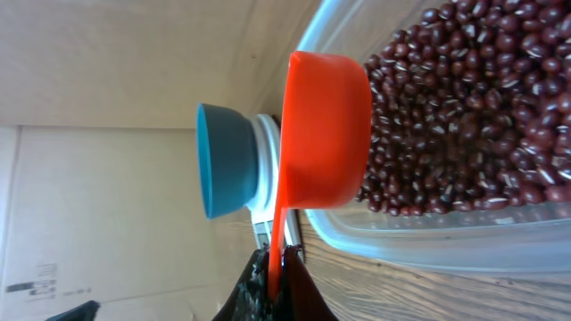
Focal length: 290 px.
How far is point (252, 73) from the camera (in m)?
0.532
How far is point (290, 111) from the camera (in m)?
0.089
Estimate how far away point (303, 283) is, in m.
0.069
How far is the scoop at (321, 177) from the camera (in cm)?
9.2
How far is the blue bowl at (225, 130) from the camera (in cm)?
38.6
